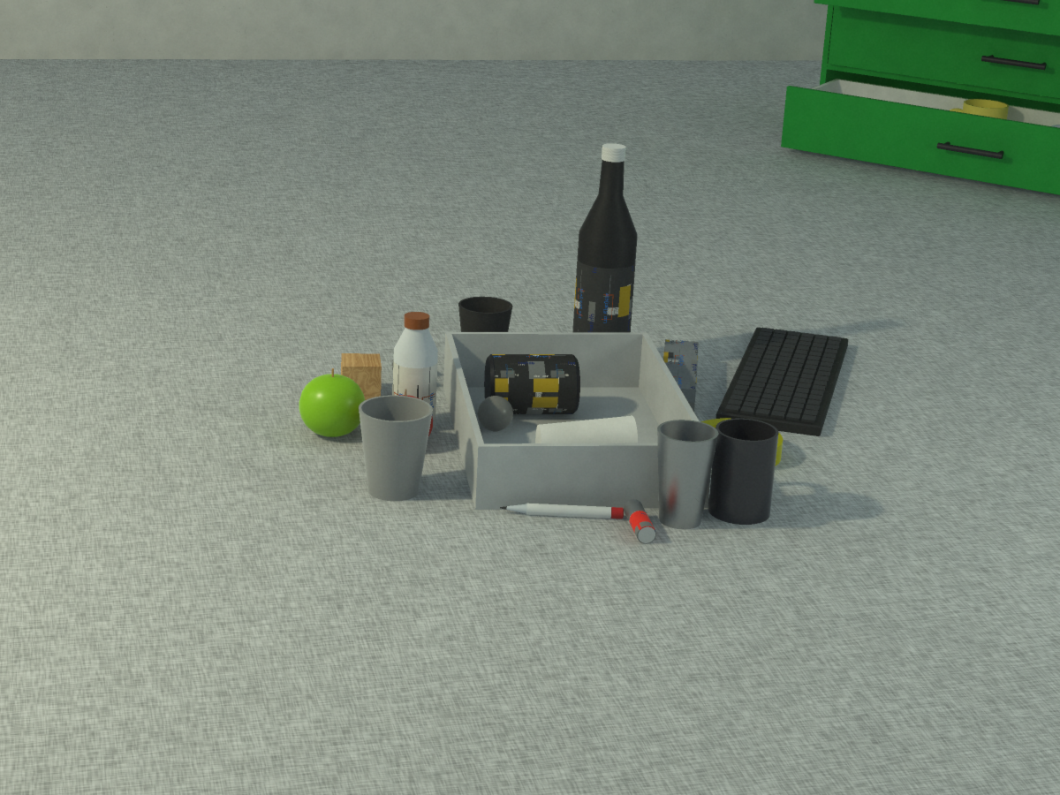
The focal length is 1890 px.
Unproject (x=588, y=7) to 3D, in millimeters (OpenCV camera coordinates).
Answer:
(141, -935, 4529)

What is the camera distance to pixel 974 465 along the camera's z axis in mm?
2260

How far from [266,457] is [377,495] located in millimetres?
171

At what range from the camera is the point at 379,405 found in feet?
6.88

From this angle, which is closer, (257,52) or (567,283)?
(567,283)

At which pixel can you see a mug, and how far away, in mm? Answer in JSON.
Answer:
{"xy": [743, 471], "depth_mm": 2041}

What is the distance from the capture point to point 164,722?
1618mm

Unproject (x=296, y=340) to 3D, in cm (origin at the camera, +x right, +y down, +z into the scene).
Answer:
(-31.6, -7.7, 255.6)

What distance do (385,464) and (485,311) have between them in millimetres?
491

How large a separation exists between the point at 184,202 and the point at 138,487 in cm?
119.4

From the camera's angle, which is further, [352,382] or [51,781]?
[352,382]

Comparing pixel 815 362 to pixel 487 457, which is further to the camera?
pixel 815 362

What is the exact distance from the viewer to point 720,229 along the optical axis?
319.5 cm

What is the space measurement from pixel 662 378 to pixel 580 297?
20.9cm

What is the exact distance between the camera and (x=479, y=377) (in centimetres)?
241.0

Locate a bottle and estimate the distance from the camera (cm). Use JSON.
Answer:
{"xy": [606, 254], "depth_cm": 241.8}

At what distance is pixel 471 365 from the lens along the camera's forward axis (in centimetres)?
240.2

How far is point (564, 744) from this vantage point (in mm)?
1617

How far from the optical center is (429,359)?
2235 mm
